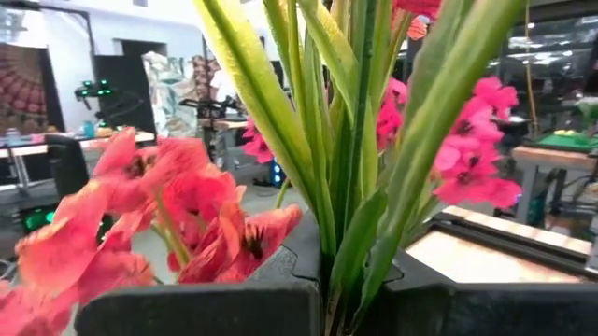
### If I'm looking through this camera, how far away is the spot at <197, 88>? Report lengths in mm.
The depth is 4290mm.

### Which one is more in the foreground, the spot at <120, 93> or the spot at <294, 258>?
The spot at <294, 258>.

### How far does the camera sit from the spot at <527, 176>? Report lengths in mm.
That's 1721mm.

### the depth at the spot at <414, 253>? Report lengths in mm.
It's roughly 647mm from the lens.

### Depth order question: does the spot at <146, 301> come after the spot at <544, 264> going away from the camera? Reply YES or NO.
NO

